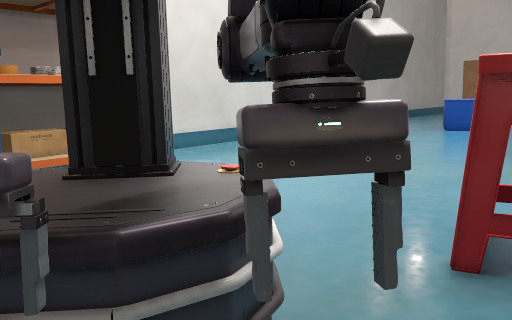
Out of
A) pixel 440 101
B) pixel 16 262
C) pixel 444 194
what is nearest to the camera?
pixel 16 262

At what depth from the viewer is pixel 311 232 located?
4.189ft

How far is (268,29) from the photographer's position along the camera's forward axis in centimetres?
36.0

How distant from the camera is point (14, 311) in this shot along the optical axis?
0.457 meters

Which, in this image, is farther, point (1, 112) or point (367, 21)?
point (1, 112)

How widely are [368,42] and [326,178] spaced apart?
1.903 m

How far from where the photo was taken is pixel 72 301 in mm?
460

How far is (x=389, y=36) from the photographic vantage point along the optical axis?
8.28 inches

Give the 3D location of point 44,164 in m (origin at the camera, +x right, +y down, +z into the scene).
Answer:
(-1.076, 0.023, 2.285)

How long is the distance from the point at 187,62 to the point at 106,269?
3215mm

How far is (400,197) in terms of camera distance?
312mm

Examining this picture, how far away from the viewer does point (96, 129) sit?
734 millimetres

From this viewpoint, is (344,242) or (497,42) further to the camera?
(497,42)

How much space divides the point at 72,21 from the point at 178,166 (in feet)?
0.973

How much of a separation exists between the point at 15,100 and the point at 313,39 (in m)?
2.725

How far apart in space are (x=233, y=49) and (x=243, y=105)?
345.5 centimetres

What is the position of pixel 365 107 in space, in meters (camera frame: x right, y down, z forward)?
(0.071, -0.034, 0.290)

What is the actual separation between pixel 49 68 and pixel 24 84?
362mm

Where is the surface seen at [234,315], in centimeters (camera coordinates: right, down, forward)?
(-2.6, 19.1, 55.2)

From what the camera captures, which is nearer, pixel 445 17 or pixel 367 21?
pixel 367 21

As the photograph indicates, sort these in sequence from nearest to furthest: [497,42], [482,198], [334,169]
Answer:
[334,169]
[482,198]
[497,42]

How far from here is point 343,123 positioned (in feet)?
0.946

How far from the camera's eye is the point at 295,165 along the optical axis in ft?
0.942
